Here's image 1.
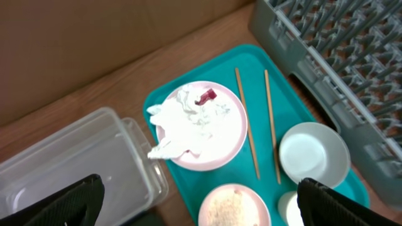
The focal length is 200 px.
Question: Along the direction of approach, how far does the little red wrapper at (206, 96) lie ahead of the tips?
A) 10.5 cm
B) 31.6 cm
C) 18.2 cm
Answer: B

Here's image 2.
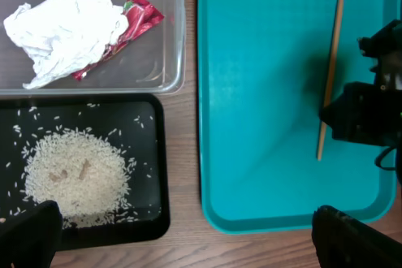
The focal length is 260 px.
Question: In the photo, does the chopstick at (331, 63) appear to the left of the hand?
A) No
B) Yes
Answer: A

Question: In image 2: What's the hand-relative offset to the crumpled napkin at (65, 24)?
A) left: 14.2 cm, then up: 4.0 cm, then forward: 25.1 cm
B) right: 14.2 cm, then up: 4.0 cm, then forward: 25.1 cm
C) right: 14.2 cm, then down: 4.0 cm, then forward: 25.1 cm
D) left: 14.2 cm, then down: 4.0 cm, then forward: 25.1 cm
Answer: A

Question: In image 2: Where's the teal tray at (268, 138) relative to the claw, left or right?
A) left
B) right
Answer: B

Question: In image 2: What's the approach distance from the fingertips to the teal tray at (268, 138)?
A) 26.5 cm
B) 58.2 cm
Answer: A

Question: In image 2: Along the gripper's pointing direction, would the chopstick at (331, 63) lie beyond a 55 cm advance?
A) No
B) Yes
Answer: A

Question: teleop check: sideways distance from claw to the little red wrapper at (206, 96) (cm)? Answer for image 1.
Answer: right: 0.8 cm

